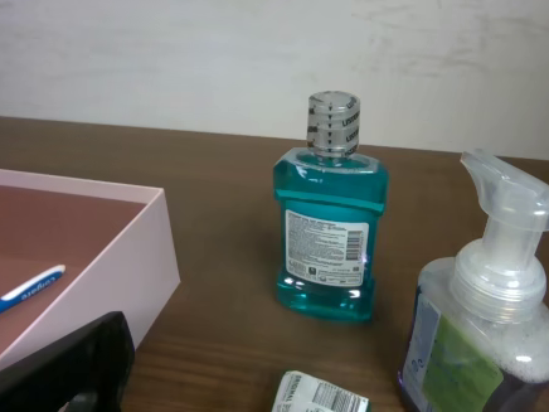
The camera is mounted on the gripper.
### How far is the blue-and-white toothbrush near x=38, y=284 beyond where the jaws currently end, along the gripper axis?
Approx. 19.2 cm.

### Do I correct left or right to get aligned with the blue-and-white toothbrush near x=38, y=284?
Left.

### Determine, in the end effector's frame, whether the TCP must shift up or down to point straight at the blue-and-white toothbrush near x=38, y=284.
Down.

